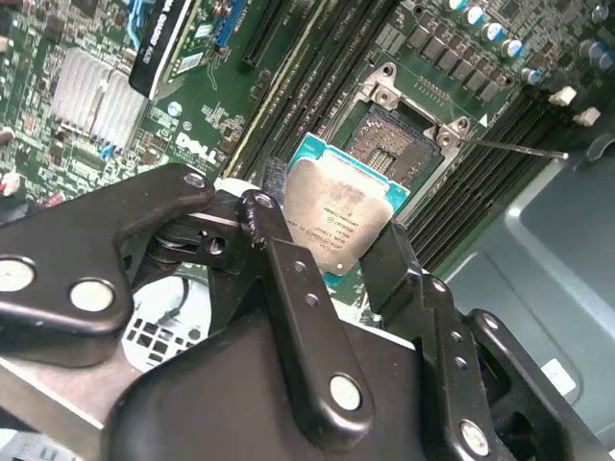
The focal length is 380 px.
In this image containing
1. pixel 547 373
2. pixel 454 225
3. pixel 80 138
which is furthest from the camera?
pixel 454 225

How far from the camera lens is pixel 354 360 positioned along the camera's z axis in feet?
0.223

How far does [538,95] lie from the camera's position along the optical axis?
0.209 meters

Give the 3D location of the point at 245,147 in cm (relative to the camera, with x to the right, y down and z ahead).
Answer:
(-3.7, -5.0, 23.2)

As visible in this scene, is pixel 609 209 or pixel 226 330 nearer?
pixel 226 330

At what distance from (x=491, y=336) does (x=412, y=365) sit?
34 mm

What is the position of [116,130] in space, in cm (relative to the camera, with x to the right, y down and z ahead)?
(-11.1, -5.7, 22.0)

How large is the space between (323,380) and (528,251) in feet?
0.691

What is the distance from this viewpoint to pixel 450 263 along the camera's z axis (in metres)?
0.276

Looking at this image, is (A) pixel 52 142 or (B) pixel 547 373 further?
(A) pixel 52 142

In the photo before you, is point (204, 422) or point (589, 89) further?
point (589, 89)

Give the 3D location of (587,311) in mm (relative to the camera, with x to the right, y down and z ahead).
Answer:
(133, 39, 178)

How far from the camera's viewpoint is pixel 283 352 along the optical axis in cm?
6.8

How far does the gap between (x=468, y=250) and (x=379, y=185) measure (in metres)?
0.160

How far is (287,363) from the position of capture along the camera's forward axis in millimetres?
66

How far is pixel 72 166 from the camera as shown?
24.1 centimetres

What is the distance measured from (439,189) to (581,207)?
0.257 feet

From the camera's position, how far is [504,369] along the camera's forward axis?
0.327 ft

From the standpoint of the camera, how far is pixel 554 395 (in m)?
0.093

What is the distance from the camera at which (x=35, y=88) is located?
21.9 centimetres

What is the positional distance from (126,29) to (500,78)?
0.692 feet

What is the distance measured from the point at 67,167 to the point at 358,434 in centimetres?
25.5

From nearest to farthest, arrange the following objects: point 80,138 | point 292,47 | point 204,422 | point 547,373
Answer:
1. point 204,422
2. point 547,373
3. point 292,47
4. point 80,138
